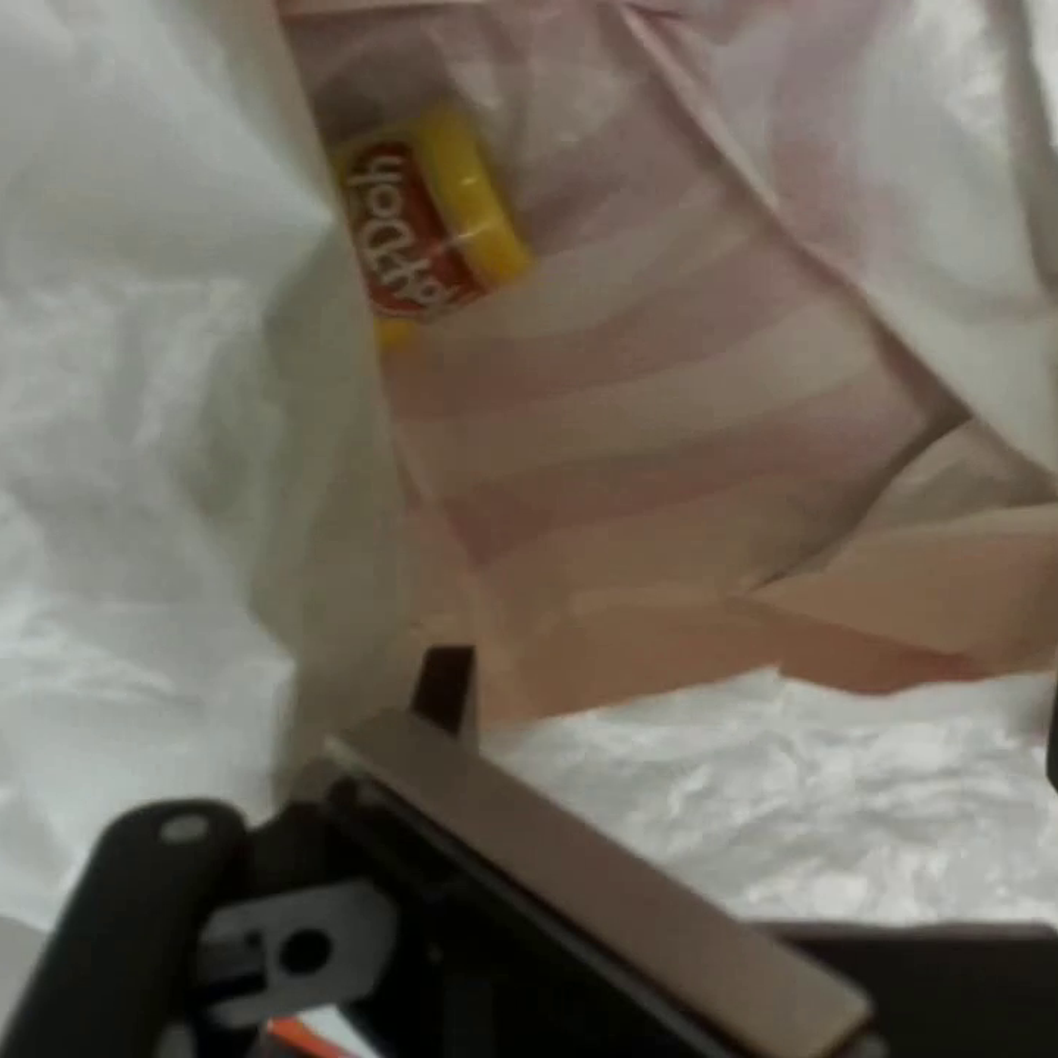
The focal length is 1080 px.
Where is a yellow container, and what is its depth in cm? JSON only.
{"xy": [434, 232], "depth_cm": 21.4}
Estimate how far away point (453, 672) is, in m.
0.144
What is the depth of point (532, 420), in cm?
28.2
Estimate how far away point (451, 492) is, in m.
0.284
